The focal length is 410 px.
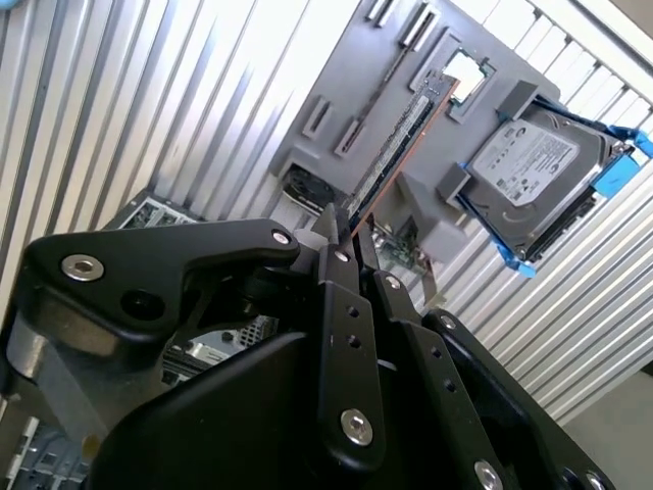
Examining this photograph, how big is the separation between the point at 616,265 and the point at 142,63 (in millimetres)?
565

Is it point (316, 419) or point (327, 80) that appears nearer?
point (316, 419)

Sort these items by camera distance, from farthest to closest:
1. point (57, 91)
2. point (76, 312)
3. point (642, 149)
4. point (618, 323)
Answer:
point (618, 323), point (57, 91), point (642, 149), point (76, 312)

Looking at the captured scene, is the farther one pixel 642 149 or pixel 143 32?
pixel 143 32

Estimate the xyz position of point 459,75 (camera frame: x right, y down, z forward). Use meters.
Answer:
(0.120, -0.151, 0.358)

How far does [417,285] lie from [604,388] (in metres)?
0.350

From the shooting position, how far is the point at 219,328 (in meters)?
0.099

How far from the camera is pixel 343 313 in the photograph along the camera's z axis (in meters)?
0.089

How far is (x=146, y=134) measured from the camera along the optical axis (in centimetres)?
39.6

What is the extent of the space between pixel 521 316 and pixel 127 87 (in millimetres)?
521

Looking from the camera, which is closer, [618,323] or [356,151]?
[356,151]

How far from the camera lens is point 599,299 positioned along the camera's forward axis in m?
0.507

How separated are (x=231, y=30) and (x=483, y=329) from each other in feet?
1.482

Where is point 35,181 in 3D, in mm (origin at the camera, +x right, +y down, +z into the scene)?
(-303, -66, 417)

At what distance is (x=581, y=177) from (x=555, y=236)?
4.4cm

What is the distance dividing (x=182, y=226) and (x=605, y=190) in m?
0.281

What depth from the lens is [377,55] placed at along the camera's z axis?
36.0cm

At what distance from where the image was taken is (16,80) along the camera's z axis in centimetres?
37.1

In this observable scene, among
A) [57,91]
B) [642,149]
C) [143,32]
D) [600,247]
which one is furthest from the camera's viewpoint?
[600,247]

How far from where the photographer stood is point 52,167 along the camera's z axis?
0.411 m

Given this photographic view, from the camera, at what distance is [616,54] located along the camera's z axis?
0.371 m

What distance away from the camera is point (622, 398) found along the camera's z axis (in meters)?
1.145

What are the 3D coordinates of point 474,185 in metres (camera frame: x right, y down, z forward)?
(0.141, -0.055, 0.378)
